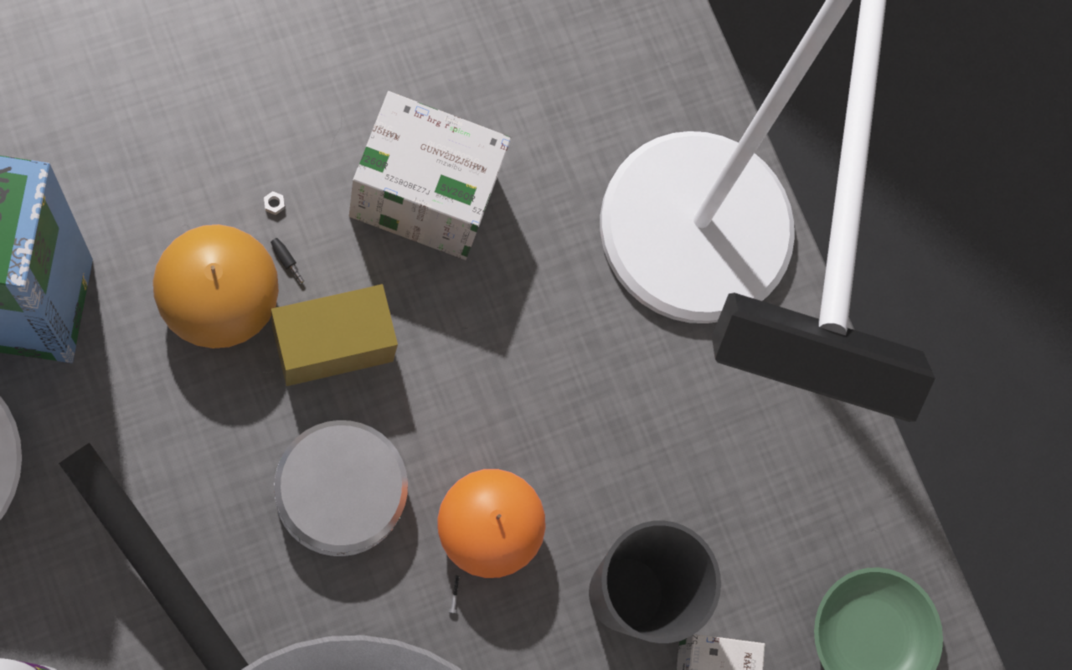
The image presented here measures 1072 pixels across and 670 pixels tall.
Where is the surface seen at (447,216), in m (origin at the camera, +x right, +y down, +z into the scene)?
(-0.057, -0.076, 1.039)

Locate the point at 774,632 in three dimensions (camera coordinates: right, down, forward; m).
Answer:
(0.160, 0.200, 1.088)

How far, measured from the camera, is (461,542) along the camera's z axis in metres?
1.018

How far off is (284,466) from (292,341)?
8.0cm

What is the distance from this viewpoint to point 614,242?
1.115 m

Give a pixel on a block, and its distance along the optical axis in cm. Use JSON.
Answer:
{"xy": [334, 334], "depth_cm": 103.6}

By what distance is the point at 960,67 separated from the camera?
83.12 inches

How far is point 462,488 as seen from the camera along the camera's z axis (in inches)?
40.47

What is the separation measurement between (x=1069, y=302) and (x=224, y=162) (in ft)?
4.285

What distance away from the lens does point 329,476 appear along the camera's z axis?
1.034 m

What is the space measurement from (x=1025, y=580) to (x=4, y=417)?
1.348m

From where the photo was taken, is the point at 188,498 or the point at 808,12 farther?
the point at 808,12

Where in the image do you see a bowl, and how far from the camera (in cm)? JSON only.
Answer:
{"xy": [878, 624], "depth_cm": 109.6}

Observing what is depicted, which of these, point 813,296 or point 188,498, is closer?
point 188,498

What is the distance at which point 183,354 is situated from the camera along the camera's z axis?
3.521ft

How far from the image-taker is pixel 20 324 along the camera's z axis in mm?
963

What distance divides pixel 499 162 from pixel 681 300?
164 millimetres

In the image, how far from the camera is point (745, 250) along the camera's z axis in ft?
3.699
